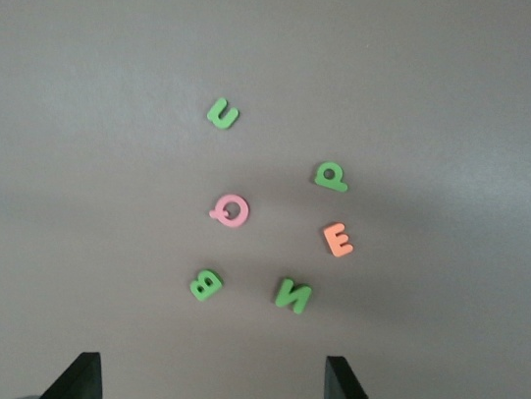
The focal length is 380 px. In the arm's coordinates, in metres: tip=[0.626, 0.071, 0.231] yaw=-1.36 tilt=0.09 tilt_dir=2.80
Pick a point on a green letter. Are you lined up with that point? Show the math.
Green letter: pixel (290, 294)
Spot straight below the gripper: (238, 252)
Error right in the image ≈ 0.053 m
Error up in the image ≈ -0.044 m
Image right, in the arm's axes = (cos(yaw), sin(yaw)) = (cos(-1.36), sin(-1.36)) = (0.209, -0.978)
Image up, in the arm's axes = (-sin(yaw), cos(yaw)) = (0.978, 0.209)
Move = error right × image right + error up × image up = 0.053 × (0.209, -0.978) + (-0.044) × (0.978, 0.209) = (-0.032, -0.061) m
Goal = tip + move = (0.626, 0.071) + (-0.032, -0.061) = (0.594, 0.010) m
Distance to move = √((-0.032)² + (-0.061)²) = 0.069 m
Lined up (within 0.02 m)? 0.069 ≥ 0.02, so no
